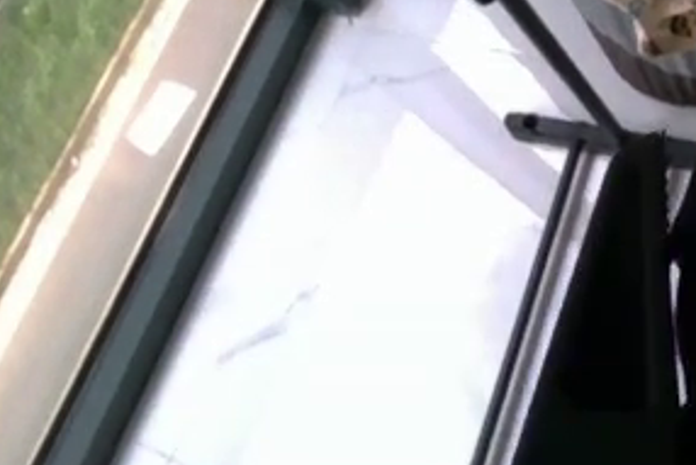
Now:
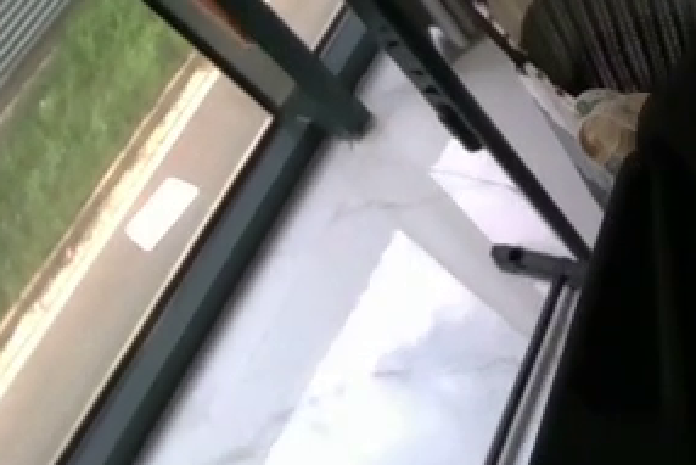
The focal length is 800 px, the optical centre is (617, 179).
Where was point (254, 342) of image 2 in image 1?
[271, 228]
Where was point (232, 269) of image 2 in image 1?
[240, 157]
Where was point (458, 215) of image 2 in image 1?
[464, 89]
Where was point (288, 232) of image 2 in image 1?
[293, 118]
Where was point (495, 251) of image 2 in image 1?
[508, 120]
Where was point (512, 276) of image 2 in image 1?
[527, 145]
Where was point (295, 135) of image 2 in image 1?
[291, 13]
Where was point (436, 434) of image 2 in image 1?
[462, 304]
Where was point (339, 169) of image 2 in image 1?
[339, 46]
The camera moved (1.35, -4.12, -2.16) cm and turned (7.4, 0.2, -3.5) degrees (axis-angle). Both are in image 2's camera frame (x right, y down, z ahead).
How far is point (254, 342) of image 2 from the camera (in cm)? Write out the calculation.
Match in image 1: (271, 228)
Lens distortion: small
With the camera's turn undone = (271, 228) rotated by (-7.4, -0.2, 3.5) degrees = (257, 311)
Shift in y = 311 - 342 = -31 px
Pixels from centre = 311 - 179 = 132 px
Depth = (focal length * move down - pixels from centre * move ahead) / shift = (800 * (-4.12) - 132 * (-2.16)) / (-31) = (-3296 - (-285.12)) / (-31) = -3010.88 / (-31) = 97.1 cm
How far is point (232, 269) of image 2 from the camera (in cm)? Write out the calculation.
Match in image 1: (240, 157)
Lens distortion: small
With the camera's turn undone = (240, 157) rotated by (-7.4, -0.2, 3.5) degrees = (234, 237)
Shift in y = 237 - 269 = -32 px
Pixels from centre = 237 - 179 = 58 px
Depth = (focal length * move down - pixels from centre * move ahead) / shift = (800 * (-4.12) - 58 * (-2.16)) / (-32) = (-3296 - (-125.28)) / (-32) = -3170.72 / (-32) = 99.1 cm
